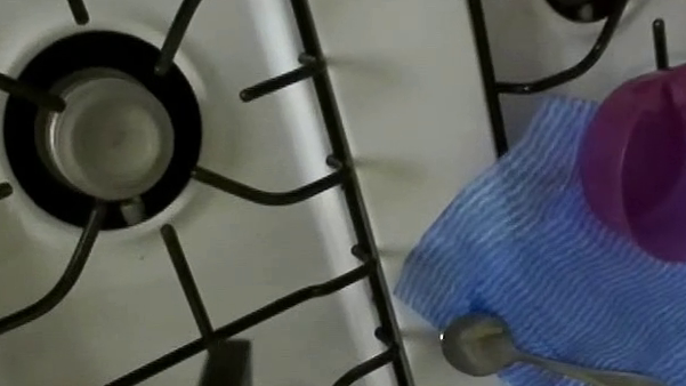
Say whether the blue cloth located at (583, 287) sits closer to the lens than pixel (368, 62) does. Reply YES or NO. NO
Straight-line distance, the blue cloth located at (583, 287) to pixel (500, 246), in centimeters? 6.7 centimeters
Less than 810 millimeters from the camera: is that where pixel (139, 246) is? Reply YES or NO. YES
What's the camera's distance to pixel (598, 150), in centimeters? 50.9 centimeters
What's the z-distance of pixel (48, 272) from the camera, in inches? 16.9 inches
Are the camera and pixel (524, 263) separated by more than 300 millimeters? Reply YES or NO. YES
